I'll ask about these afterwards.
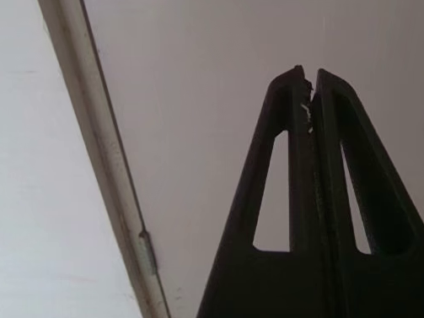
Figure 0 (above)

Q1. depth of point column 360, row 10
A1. approx. 0.544 m

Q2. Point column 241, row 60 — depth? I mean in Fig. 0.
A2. approx. 0.604 m

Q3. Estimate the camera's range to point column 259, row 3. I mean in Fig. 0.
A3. approx. 0.550 m

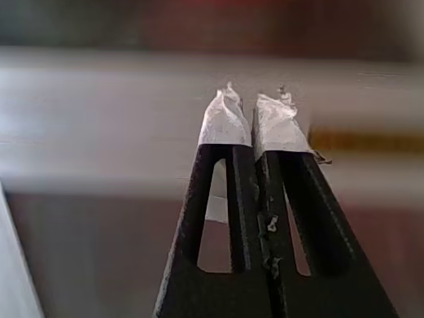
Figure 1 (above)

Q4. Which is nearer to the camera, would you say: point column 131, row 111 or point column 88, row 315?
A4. point column 131, row 111

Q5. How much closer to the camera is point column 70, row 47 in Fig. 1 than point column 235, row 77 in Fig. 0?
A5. 0.285 m

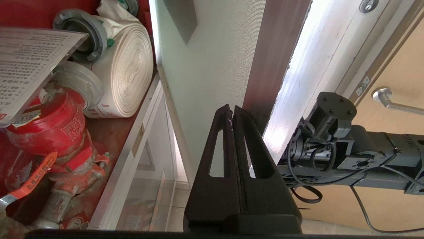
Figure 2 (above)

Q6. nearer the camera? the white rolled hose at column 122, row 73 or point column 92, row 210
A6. point column 92, row 210

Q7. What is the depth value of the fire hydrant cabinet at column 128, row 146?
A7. approx. 0.509 m

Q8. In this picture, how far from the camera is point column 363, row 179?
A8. approx. 0.399 m

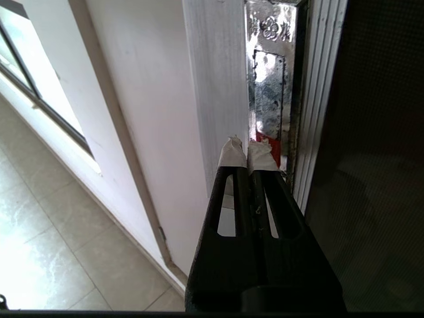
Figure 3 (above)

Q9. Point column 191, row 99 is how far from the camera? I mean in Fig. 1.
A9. approx. 0.351 m

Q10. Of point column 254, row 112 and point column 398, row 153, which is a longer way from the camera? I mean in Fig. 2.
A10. point column 398, row 153

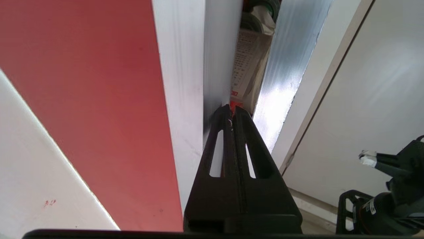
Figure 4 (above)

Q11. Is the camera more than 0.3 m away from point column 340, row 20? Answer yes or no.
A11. yes

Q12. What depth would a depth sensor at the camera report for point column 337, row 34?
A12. approx. 0.681 m

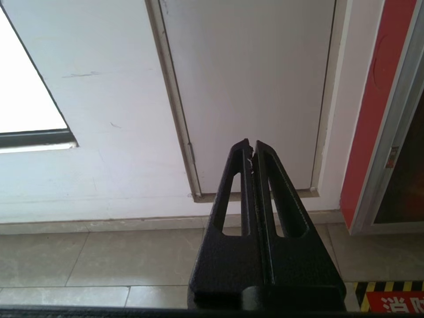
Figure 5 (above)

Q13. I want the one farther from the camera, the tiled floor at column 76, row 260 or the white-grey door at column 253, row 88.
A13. the tiled floor

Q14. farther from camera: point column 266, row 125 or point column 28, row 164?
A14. point column 28, row 164

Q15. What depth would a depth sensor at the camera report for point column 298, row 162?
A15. approx. 1.139 m

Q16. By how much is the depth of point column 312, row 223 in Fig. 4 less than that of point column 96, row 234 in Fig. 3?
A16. 0.324 m

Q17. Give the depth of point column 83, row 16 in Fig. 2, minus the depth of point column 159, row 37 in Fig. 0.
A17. -0.177 m

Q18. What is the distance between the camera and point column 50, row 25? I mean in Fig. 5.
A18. approx. 0.850 m

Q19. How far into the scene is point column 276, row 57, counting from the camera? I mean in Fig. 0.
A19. approx. 0.595 m

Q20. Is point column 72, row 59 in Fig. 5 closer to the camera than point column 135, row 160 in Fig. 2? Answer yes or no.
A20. no

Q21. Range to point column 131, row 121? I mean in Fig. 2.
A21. approx. 0.551 m

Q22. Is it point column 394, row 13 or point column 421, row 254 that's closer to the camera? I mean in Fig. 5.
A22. point column 394, row 13

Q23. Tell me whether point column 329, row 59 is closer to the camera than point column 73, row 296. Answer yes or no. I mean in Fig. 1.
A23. yes

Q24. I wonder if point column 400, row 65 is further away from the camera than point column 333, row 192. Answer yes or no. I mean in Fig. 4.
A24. no

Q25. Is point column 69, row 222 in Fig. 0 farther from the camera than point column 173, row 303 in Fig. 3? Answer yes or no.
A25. no

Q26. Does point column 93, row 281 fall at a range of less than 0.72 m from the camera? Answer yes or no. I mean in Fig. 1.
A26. yes

